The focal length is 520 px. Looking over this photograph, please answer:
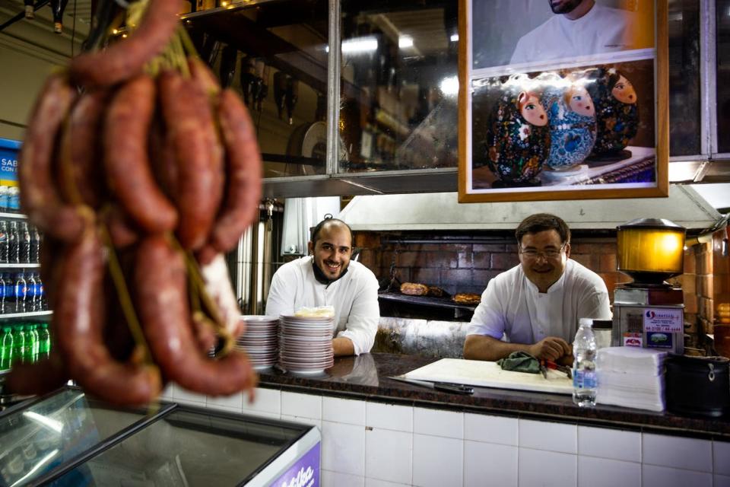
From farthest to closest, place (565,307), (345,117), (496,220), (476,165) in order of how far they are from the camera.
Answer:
1. (496,220)
2. (565,307)
3. (345,117)
4. (476,165)

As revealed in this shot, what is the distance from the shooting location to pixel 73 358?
595 millimetres

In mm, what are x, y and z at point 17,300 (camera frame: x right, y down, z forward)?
(-2726, 450, 4070)

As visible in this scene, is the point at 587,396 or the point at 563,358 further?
the point at 563,358

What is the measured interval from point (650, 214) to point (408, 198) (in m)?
2.55

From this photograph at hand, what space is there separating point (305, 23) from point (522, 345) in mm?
2412

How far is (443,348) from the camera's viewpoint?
17.7 ft

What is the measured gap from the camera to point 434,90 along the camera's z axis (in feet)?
9.34

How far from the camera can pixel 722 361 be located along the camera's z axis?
6.62 ft

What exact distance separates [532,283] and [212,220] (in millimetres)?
3385

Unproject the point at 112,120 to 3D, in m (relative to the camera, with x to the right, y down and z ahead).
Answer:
(-0.30, -0.15, 0.62)

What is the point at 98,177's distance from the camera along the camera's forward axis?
0.66 meters

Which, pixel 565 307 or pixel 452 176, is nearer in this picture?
pixel 452 176

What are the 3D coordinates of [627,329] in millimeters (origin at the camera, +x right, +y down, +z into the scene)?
(1182, 385, 2338)

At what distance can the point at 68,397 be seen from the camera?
2.50 m

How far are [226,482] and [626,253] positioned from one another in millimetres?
2004

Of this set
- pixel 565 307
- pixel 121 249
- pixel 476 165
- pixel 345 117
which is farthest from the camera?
pixel 565 307

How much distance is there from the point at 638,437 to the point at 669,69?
1.58m

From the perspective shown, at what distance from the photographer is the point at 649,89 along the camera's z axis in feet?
7.31

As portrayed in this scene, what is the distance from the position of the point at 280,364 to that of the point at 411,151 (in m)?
1.34

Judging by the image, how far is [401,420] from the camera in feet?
7.68

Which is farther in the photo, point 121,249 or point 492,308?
point 492,308

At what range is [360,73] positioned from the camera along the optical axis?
9.94 ft
